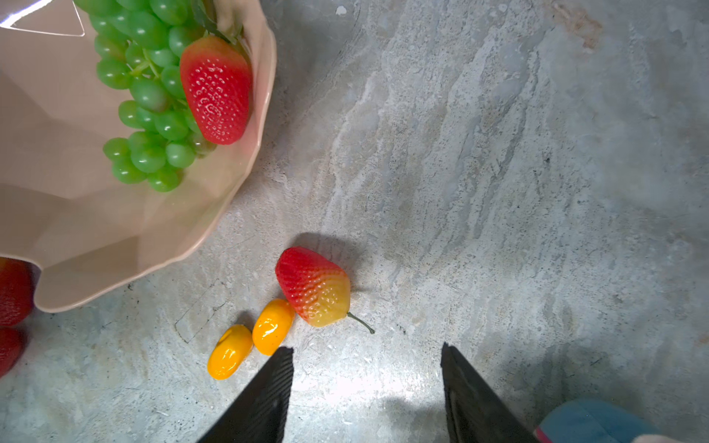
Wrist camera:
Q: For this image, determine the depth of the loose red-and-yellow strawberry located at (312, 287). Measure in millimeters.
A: Seen from the camera, the loose red-and-yellow strawberry located at (312, 287) lies at a depth of 159 mm.
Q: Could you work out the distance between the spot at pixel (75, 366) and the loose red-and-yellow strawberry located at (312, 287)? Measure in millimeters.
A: The distance from the spot at pixel (75, 366) to the loose red-and-yellow strawberry located at (312, 287) is 235 mm.
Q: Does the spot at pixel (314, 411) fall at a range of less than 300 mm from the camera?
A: yes
